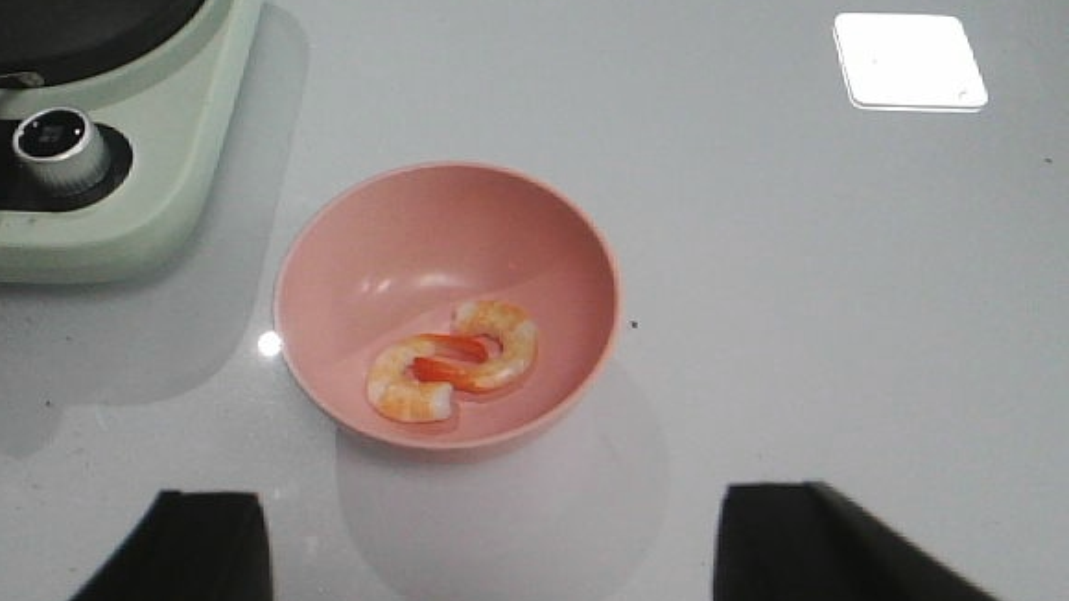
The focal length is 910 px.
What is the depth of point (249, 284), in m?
0.431
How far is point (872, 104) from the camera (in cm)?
49.3
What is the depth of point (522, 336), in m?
0.396
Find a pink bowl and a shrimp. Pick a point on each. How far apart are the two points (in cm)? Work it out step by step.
Pink bowl: pixel (424, 238), depth ≈ 40.4 cm
Shrimp: pixel (505, 321), depth ≈ 40.0 cm
Difference across the image ≈ 5.2 cm
Depth difference = 40.4 − 40.0 = 0.4 cm
Total distance = √(difference across the image² + depth difference²) = √(5.2² + 0.4²) = 5.2 cm
